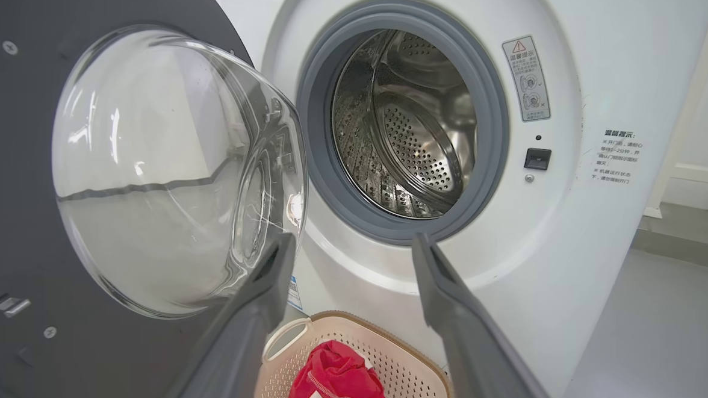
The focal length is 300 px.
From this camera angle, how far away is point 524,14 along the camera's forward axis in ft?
0.874

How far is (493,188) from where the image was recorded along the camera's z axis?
351 millimetres

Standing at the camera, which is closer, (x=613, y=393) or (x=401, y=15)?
(x=401, y=15)

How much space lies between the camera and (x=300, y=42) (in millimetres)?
425

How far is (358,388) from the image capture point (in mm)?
413

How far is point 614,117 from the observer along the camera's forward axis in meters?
0.248

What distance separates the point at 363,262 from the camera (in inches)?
20.97

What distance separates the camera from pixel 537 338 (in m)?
0.368

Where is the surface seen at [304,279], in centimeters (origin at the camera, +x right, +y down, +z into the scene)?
(-10.7, 17.1, 63.8)

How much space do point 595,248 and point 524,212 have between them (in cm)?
7.3

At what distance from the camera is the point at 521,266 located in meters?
0.345

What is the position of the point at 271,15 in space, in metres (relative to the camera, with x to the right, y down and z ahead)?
(-0.121, -0.266, 0.417)

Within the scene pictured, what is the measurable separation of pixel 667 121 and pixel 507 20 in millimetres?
157

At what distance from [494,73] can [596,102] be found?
0.308 ft

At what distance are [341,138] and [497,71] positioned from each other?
0.425 metres

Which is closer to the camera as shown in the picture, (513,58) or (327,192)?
(513,58)

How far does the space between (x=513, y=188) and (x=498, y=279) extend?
0.115 meters

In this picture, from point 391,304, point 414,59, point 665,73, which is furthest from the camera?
point 414,59

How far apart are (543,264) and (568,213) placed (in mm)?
66

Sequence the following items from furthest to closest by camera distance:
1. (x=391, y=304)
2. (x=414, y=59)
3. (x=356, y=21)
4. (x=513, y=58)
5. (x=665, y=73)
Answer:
(x=414, y=59) > (x=391, y=304) > (x=356, y=21) > (x=513, y=58) > (x=665, y=73)

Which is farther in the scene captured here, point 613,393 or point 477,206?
point 613,393

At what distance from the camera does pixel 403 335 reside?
1.689 ft

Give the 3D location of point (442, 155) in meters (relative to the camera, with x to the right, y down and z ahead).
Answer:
(0.216, -0.107, 0.739)
